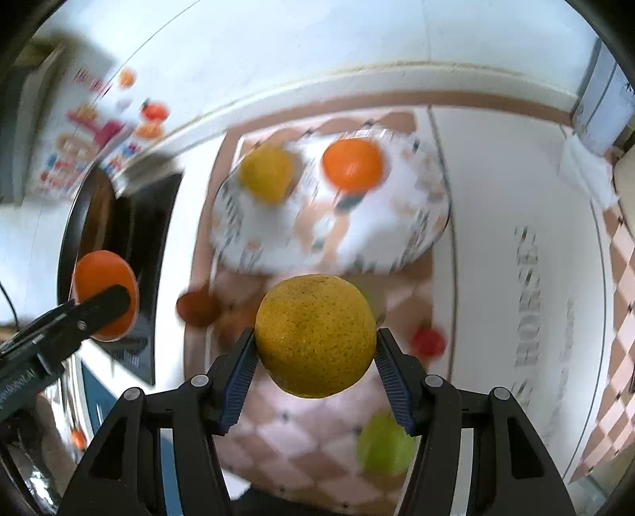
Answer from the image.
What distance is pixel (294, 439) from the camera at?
It's about 23.3 cm away.
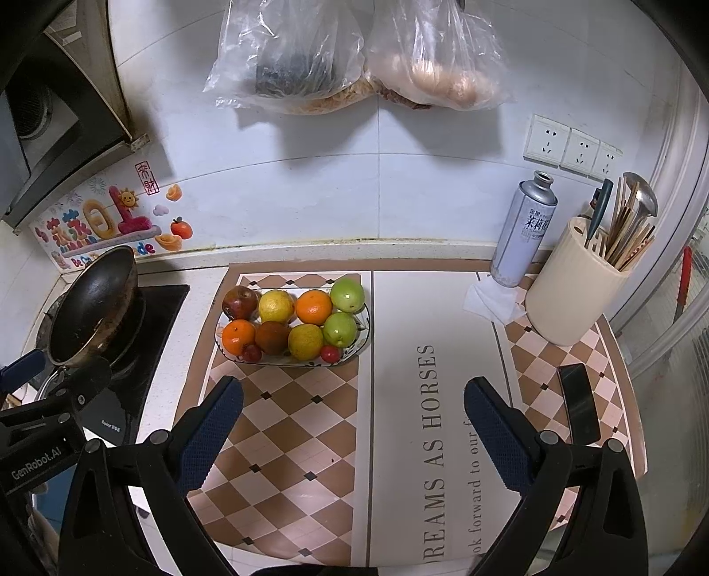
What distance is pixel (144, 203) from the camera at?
It's about 45.8 cm away.
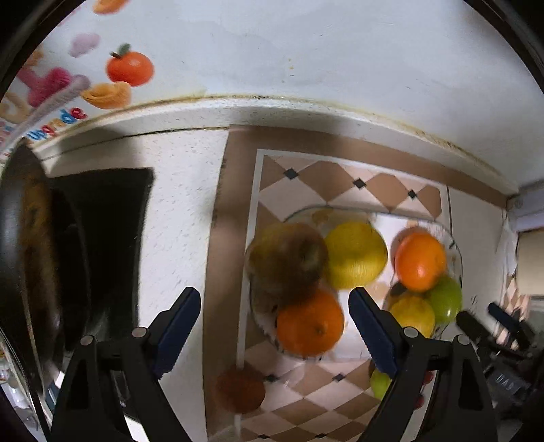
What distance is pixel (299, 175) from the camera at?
It's about 23.1 cm away.
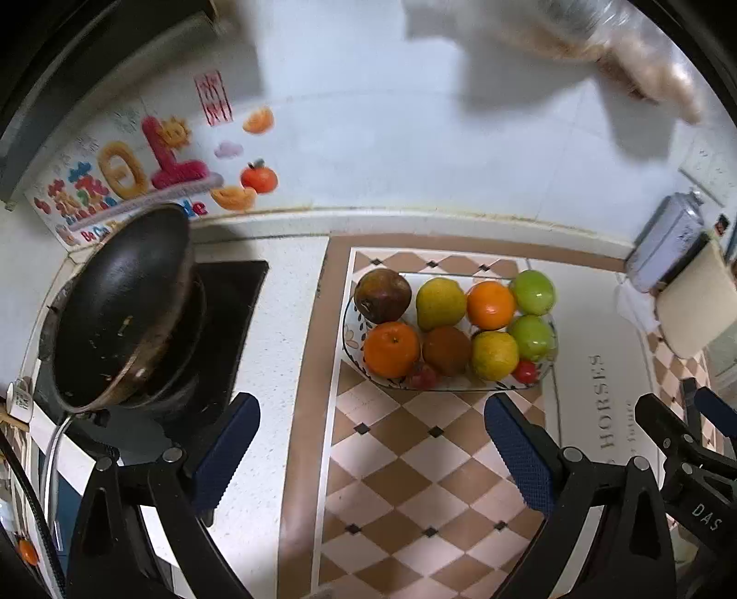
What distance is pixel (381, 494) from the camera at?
It's about 26.1 cm away.
